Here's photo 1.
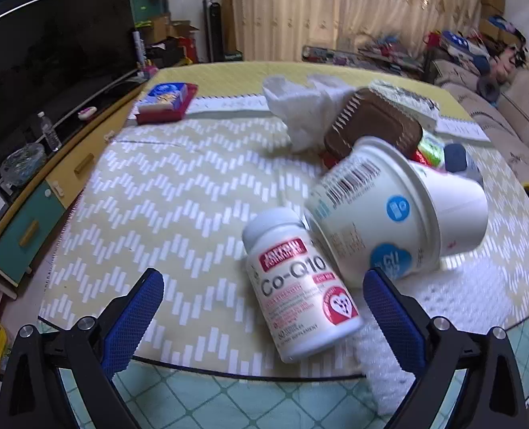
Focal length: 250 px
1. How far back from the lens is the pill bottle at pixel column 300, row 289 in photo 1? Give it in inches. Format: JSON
{"answer_in": 4.4}
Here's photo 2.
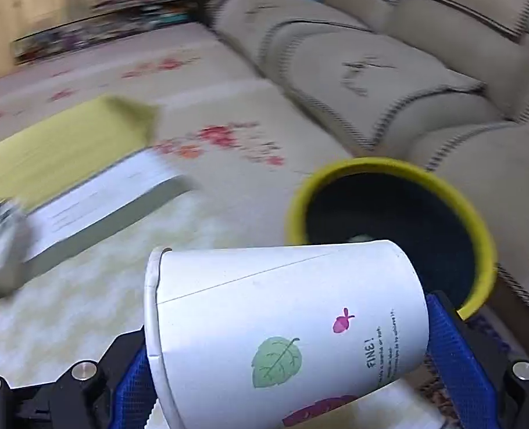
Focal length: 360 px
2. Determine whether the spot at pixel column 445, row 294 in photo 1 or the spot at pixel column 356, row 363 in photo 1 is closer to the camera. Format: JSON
{"answer": "spot at pixel column 356, row 363 in photo 1"}
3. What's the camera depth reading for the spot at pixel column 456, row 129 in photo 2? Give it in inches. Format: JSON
{"answer_in": 35.3}
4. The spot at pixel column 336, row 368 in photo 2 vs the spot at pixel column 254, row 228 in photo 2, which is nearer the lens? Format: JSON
{"answer": "spot at pixel column 336, row 368 in photo 2"}
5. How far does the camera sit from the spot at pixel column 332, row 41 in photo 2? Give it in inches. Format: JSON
{"answer_in": 48.6}
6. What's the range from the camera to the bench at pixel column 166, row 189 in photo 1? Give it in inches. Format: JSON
{"answer_in": 8.4}
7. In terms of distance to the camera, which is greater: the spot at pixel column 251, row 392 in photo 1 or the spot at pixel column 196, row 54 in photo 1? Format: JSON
{"answer": "spot at pixel column 196, row 54 in photo 1"}
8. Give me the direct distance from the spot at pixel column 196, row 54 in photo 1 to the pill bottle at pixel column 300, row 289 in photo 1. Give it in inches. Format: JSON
{"answer_in": 99.8}
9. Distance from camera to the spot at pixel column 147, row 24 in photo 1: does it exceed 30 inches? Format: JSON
{"answer": true}
